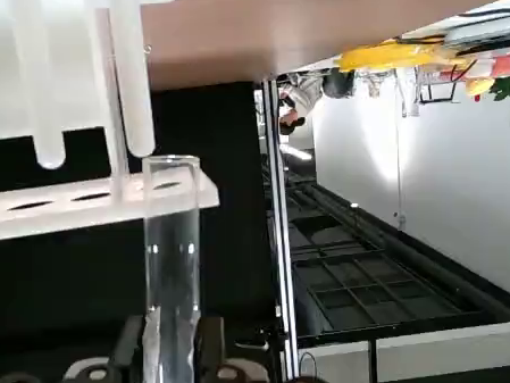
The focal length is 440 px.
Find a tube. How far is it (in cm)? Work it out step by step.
Position in the image: (170, 206)
Endpoints: (147, 309), (199, 309)
Apparent size = 199 − 147 = 52 px
Actual size ≈ 1.7 cm
Depth = focal length × actual size / apparent size = 440 × 1.7 / 52 = 14.4 cm
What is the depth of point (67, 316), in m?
1.459
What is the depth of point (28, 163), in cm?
136.8
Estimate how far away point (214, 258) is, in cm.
146.2
